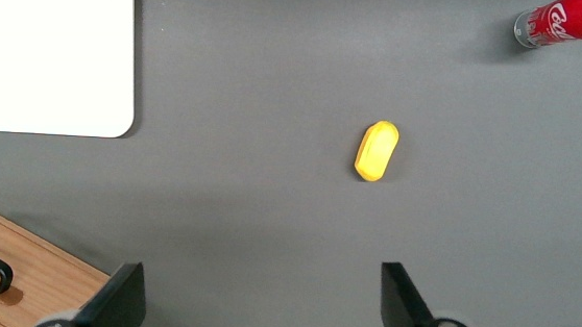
find the forward offset of the bottle from the fingertips along the gripper's axis
Measure in inches. No need to be exact. Use a full sentence. Projected onto the approach axis, the distance from the fingertips to the bottle comes to 11 in.
Which way is the bottle, left or right of the gripper jaws? Use a full sentence. With respect to the fingers, the bottle is located on the right.
